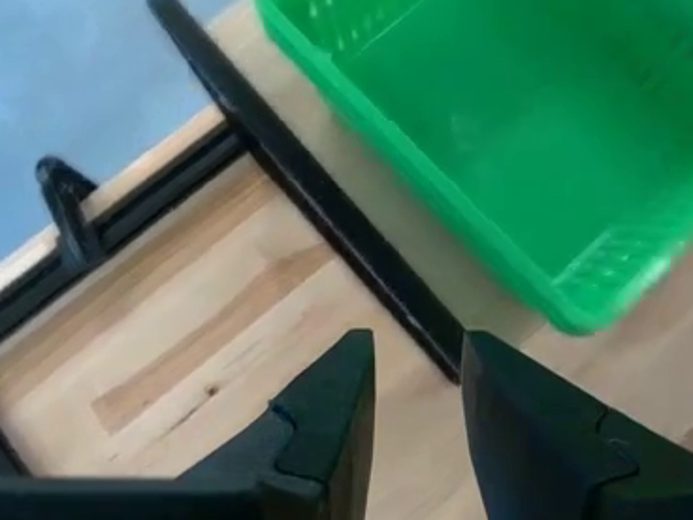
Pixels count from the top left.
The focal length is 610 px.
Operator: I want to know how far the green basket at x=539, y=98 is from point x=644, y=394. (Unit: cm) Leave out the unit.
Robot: 22.0
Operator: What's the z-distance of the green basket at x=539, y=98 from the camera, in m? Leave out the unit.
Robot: 0.250
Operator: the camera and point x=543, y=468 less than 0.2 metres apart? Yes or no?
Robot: yes
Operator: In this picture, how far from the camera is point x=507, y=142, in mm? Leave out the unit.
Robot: 248
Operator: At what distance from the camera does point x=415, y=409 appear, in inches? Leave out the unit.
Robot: 14.9
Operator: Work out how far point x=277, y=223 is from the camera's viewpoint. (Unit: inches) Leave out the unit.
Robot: 16.2
